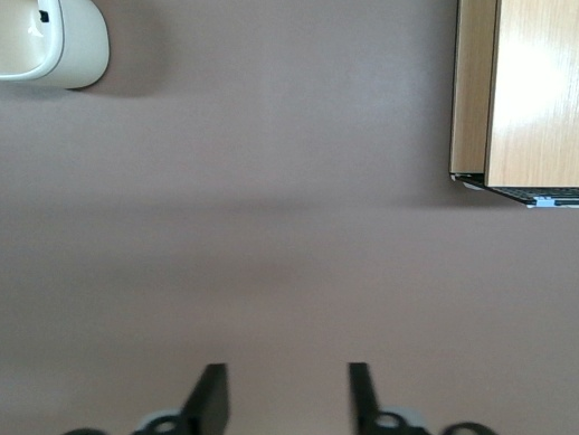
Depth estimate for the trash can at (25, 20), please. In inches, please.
22.6 inches
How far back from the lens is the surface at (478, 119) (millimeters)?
529 millimeters
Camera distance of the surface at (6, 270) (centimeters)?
69.7 centimeters
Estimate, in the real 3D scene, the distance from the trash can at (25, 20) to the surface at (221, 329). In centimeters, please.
49.8 centimeters
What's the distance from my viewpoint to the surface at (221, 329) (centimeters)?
67.9 centimeters
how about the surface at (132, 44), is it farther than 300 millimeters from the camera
yep
